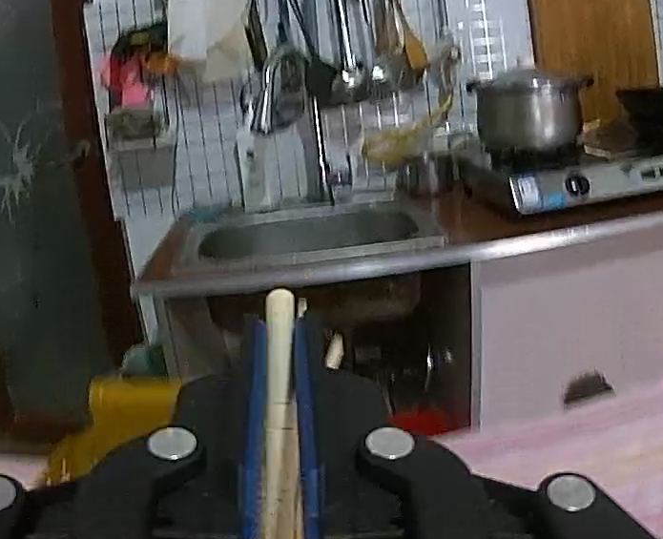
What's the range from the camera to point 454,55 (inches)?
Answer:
Around 56.0 in.
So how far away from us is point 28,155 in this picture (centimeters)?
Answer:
Around 148.7 cm.
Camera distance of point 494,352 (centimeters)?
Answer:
Around 113.7 cm.
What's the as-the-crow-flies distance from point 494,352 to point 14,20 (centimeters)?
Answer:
Around 149.0 cm.
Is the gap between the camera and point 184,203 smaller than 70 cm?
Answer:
No.
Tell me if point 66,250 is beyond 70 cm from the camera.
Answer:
Yes.
